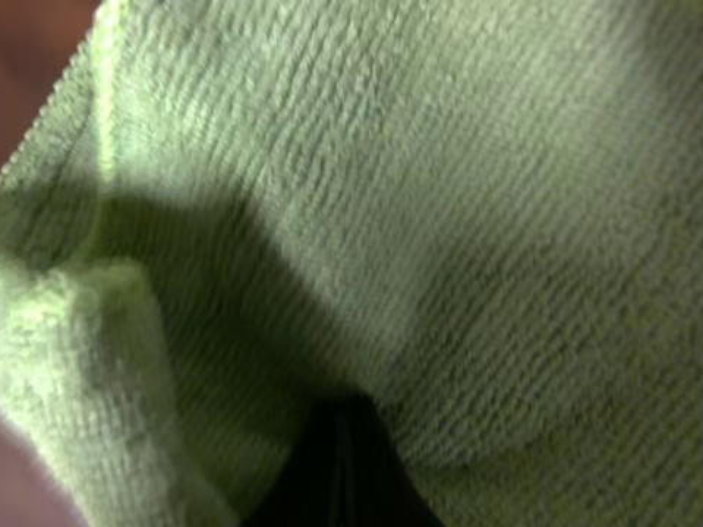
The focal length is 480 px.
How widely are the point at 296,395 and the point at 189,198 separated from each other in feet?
0.149

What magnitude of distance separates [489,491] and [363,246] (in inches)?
2.09

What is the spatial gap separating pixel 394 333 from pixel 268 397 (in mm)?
30

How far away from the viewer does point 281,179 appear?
91 millimetres

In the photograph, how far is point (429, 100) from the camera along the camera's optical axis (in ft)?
0.286

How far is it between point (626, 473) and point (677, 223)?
46mm

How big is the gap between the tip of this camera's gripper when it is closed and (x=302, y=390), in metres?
0.012

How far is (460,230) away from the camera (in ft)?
0.290

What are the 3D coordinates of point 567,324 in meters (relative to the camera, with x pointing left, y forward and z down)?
(-0.039, 0.086, 0.011)

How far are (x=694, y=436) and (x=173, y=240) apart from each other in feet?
0.344

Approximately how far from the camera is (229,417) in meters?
0.097

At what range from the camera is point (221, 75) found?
0.091m

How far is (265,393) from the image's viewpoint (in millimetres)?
97

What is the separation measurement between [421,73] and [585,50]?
1.12 inches

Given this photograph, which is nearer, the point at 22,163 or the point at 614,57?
the point at 614,57

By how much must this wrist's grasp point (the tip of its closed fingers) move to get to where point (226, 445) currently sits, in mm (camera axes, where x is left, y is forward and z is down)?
(24, 2, 3)

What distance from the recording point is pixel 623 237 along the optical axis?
0.277 ft

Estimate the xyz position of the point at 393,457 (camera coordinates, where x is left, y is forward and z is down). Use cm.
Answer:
(-0.6, 6.8, 2.8)

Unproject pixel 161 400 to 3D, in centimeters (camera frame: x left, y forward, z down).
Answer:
(3.7, 9.1, 2.7)

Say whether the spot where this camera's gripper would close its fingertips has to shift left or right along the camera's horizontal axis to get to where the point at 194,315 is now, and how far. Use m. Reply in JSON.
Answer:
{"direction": "left", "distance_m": 0.031}

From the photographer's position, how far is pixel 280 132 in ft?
0.295

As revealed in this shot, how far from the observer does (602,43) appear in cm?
8.2
